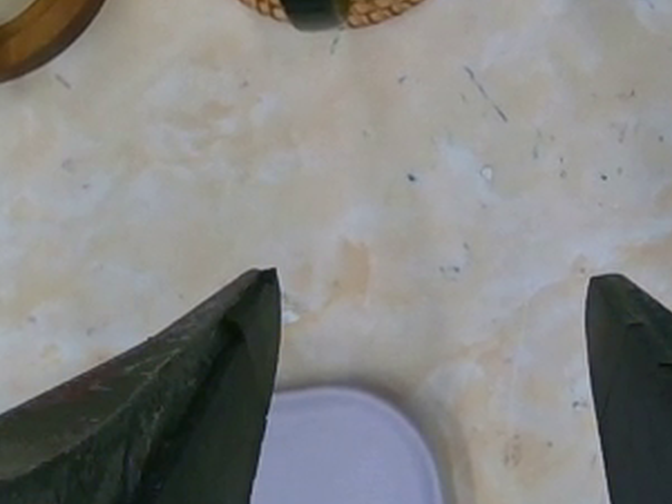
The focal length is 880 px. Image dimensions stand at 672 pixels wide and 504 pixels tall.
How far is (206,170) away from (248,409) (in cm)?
18.9

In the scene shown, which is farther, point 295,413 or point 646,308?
point 295,413

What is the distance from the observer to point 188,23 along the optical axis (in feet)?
1.050

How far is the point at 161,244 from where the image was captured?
0.314m

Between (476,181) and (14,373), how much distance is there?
0.171 m

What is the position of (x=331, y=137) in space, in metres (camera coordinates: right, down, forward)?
(-0.001, -0.040, 0.306)

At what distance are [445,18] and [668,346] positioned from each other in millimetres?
219

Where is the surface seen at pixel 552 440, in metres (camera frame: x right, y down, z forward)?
(0.071, 0.061, 0.283)

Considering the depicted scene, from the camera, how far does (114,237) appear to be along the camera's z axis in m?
0.317

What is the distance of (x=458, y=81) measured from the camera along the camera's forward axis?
0.984 ft

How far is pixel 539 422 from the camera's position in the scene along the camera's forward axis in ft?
0.934

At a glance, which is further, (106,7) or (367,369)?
(106,7)

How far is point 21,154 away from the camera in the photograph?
1.072ft

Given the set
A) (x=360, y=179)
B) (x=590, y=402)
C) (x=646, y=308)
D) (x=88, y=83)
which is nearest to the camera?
(x=646, y=308)

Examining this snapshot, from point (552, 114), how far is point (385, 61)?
0.062m

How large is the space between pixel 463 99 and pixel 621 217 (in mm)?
68

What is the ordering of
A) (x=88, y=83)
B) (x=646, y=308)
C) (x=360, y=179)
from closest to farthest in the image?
(x=646, y=308)
(x=360, y=179)
(x=88, y=83)

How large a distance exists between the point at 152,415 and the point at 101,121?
247mm

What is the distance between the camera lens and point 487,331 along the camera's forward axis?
290 mm

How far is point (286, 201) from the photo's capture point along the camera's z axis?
30.7 centimetres

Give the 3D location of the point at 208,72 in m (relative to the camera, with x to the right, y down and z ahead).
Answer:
(-0.045, -0.065, 0.317)

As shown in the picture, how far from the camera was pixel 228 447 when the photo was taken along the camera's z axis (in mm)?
124

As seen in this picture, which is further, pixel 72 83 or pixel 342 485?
pixel 72 83
